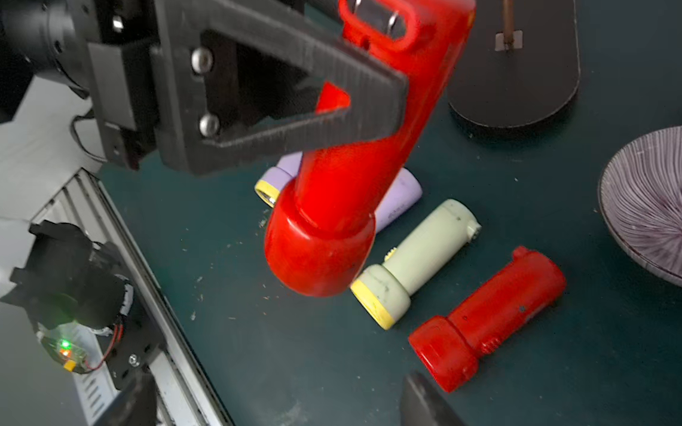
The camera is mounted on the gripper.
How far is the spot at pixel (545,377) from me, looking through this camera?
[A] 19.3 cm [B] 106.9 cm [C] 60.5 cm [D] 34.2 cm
D
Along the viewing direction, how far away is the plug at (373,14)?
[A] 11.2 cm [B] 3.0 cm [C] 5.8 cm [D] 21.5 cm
A
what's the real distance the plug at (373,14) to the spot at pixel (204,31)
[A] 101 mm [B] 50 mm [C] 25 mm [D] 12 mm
B
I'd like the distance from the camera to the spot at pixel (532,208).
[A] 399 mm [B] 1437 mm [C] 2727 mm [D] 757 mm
A
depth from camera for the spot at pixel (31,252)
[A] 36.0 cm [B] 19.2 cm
A
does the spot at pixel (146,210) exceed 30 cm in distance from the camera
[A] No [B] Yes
B
